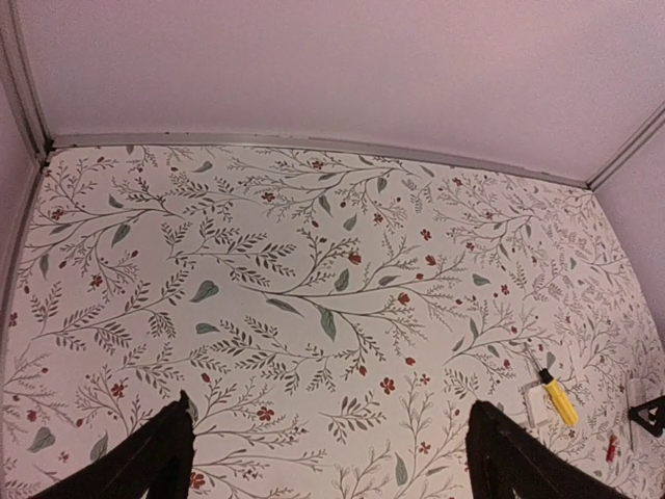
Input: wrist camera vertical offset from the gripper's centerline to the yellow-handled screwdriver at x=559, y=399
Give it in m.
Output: Down 0.259 meters.
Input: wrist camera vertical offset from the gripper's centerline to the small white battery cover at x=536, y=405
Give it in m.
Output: Down 0.258 meters.
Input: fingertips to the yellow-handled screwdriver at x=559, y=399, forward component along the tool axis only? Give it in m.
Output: 0.186 meters.
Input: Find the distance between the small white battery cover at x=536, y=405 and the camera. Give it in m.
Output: 0.369 meters.
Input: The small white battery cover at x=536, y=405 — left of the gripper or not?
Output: No.
